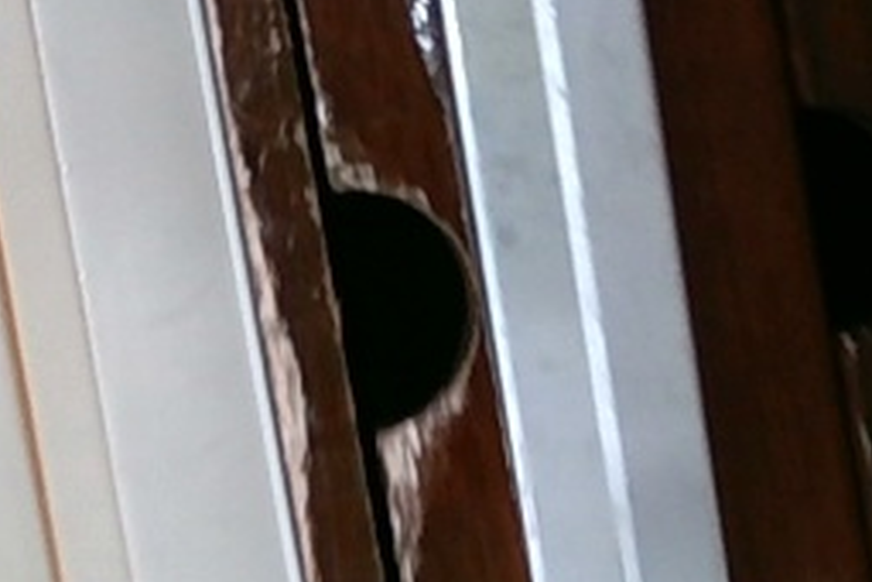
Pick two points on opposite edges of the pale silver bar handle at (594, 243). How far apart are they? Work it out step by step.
Real size ≈ 3.1 cm
Edges: (484, 261), (676, 230)
Size in the image = √((676 - 484)² + (261 - 230)²) = 194 px
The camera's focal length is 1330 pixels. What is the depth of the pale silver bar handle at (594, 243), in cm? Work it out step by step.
Distance from the camera = focal length × real size / size in the image = 1330 × 3.1 / 194 = 21.3 cm
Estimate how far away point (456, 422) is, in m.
0.22
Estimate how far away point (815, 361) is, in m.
0.23
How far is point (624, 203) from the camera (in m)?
0.20
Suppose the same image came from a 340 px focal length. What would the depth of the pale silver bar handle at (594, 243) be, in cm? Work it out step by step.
Distance from the camera = focal length × real size / size in the image = 340 × 3.1 / 194 = 5.4 cm
